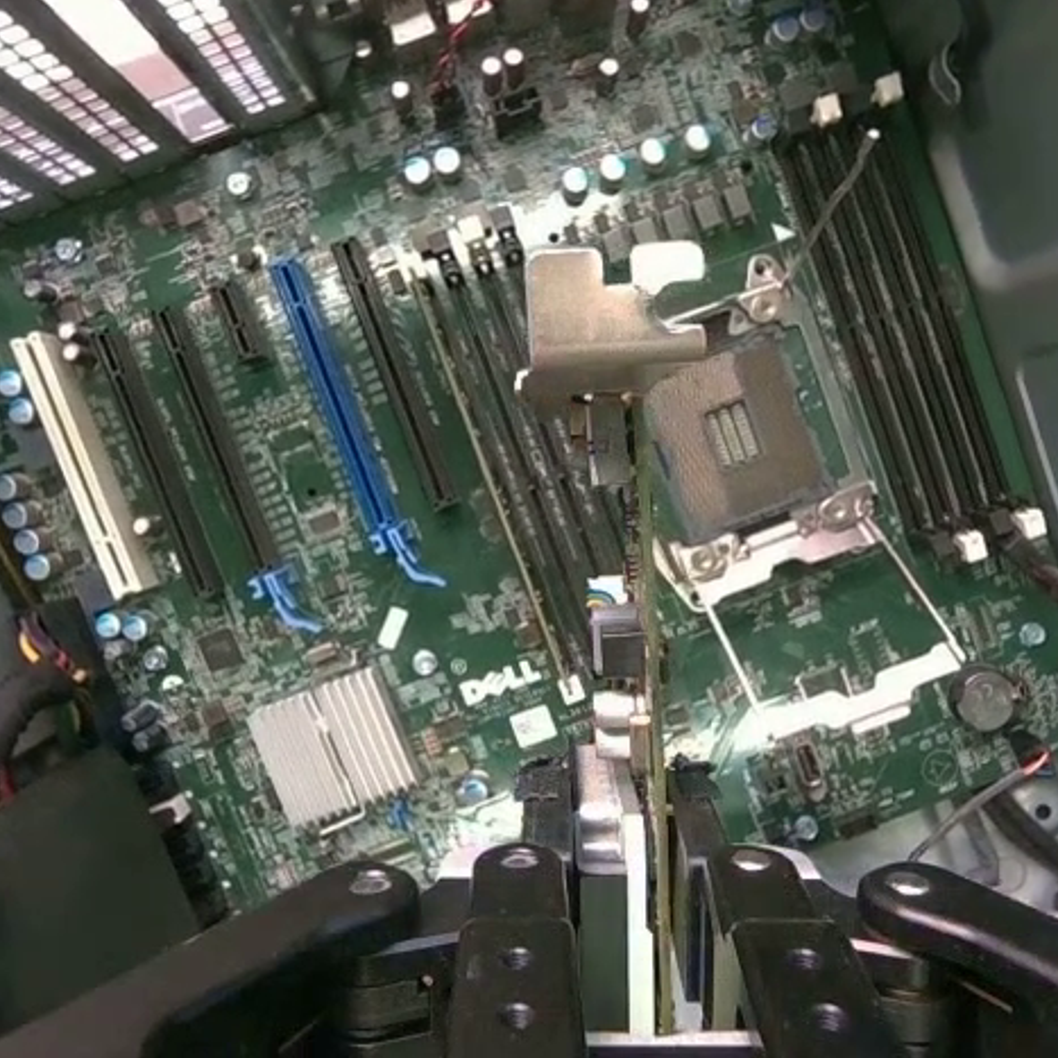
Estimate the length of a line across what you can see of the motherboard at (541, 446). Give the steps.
True span ≈ 31.0 cm
Edge pixels: (73, 597), (973, 307)
Span in the image = √((973 - 73)² + (597 - 307)²) = 946 px
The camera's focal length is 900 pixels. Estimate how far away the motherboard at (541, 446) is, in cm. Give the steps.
Depth = focal length × true span / span in the image = 900 × 31.0 / 946 = 29.5 cm
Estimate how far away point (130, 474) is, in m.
0.287
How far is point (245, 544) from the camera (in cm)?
28.3
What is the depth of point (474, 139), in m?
0.285
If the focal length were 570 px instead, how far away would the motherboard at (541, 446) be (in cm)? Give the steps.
Depth = focal length × true span / span in the image = 570 × 31.0 / 946 = 18.7 cm
